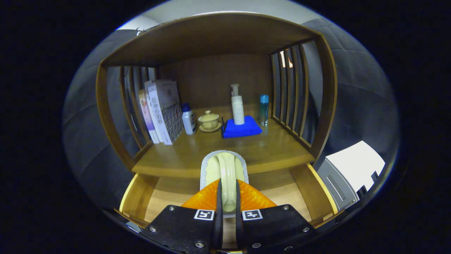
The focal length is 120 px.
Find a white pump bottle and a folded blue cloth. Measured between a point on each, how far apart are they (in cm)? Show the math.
White pump bottle: pixel (238, 106), depth ≈ 43.5 cm
Folded blue cloth: pixel (243, 128), depth ≈ 41.6 cm
Gap across the image ≈ 10.2 cm
Depth gap = 43.5 - 41.6 = 1.9 cm
Distance = √(gap across the image² + depth gap²) = √(10.2² + 1.9²) = 10.4 cm
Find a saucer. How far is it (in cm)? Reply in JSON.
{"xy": [212, 130], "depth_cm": 43.9}
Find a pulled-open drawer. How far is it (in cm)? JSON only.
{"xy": [169, 193], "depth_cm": 29.2}
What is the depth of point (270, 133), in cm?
40.2
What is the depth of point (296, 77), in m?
0.270
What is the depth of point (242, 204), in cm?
8.0
